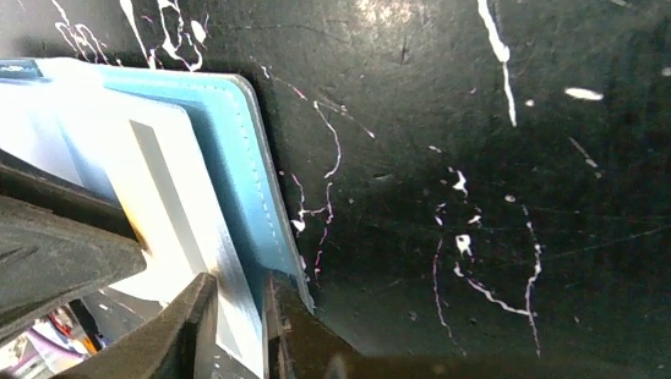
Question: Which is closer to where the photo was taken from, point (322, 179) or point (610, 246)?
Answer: point (610, 246)

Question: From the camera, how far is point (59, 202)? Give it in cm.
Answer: ~16.6 centimeters

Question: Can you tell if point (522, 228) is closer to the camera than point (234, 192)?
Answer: yes

